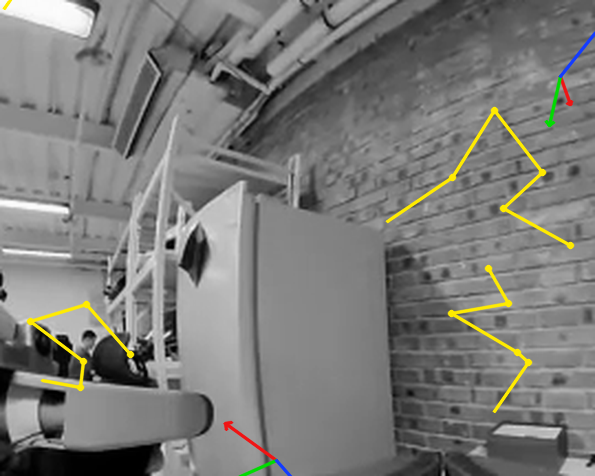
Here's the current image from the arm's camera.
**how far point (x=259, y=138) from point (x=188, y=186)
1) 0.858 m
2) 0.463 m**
1

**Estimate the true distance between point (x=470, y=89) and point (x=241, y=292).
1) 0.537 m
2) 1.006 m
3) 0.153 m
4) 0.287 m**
2

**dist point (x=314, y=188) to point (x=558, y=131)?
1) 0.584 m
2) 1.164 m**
2

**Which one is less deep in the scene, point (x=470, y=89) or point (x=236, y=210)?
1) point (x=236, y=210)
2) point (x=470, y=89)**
1

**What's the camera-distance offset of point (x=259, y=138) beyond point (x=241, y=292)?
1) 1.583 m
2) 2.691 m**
1

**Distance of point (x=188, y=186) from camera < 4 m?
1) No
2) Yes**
2

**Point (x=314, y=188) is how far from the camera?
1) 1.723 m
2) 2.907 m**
1

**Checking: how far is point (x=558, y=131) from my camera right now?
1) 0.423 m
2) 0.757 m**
2

